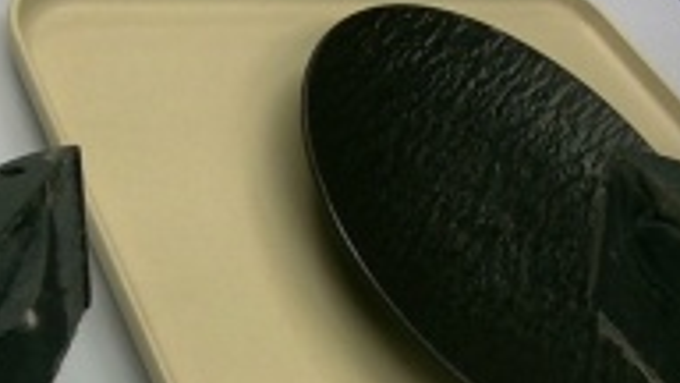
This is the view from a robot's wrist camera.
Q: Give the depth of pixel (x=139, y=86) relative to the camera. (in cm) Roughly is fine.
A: 27 cm.
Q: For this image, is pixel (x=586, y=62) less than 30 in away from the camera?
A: Yep.
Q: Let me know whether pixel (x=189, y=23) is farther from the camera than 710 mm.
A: Nope.
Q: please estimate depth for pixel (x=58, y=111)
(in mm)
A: 240 mm.
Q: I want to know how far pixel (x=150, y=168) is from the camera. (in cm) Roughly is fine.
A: 25 cm.
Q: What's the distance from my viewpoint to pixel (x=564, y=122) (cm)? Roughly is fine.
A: 37 cm.
